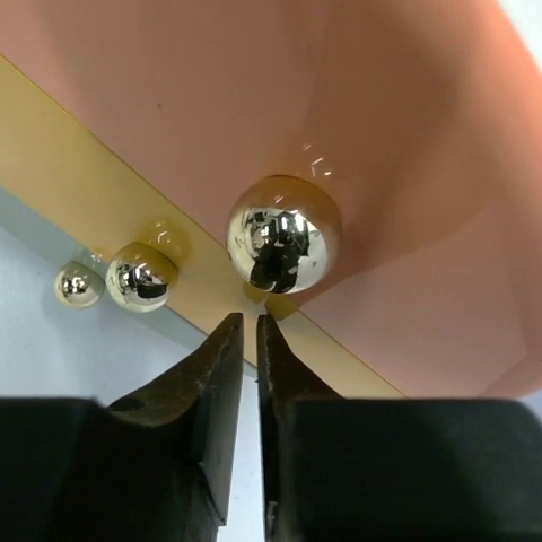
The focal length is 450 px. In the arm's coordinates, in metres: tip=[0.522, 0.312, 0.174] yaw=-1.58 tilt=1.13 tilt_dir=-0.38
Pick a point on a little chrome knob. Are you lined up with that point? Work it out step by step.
Little chrome knob: pixel (285, 230)
Going straight down, the gripper lands at: (108, 324)
Gap right in the picture ≈ -0.018 m (as if seen from straight overhead; perspective puts the point's pixel right of the landing spot)
Gap up in the picture ≈ 0.023 m
Picture right, in the arm's axes = (cos(yaw), sin(yaw)) = (cos(-1.58), sin(-1.58)) = (-0.009, -1.000)
Picture up, in the arm's axes = (-sin(yaw), cos(yaw)) = (1.000, -0.009)
Move = gap right × picture right + gap up × picture up = -0.018 × (-0.009, -1.000) + 0.023 × (1.000, -0.009) = (0.023, 0.018) m
Target = tip + move = (0.522, 0.312) + (0.023, 0.018) = (0.545, 0.330) m
Distance to move = √(0.023² + 0.018²) = 0.029 m
Lined up (within 0.02 m)? 0.029 ≥ 0.02, so no
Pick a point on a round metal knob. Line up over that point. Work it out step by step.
Round metal knob: pixel (141, 277)
Going straight down, the gripper lands at: (108, 324)
Gap right in the picture ≈ -0.032 m (as if seen from straight overhead; perspective puts the point's pixel right of the landing spot)
Gap up in the picture ≈ 0.016 m
Picture right, in the arm's axes = (cos(yaw), sin(yaw)) = (cos(-1.58), sin(-1.58)) = (-0.009, -1.000)
Picture up, in the arm's axes = (-sin(yaw), cos(yaw)) = (1.000, -0.009)
Move = gap right × picture right + gap up × picture up = -0.032 × (-0.009, -1.000) + 0.016 × (1.000, -0.009) = (0.016, 0.032) m
Target = tip + move = (0.522, 0.312) + (0.016, 0.032) = (0.538, 0.344) m
Distance to move = √(0.016² + 0.032²) = 0.036 m
Lined up already (within 0.02 m)? 0.036 ≥ 0.02, so no
